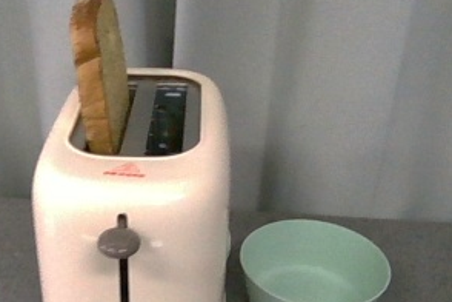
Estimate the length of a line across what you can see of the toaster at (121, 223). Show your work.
Physical span ≈ 12.2 cm
Edge pixels: (34, 223), (228, 223)
Span in the image = 228 − 34 = 194 px
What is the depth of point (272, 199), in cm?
66.2
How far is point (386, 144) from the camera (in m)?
0.598
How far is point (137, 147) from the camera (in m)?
0.414
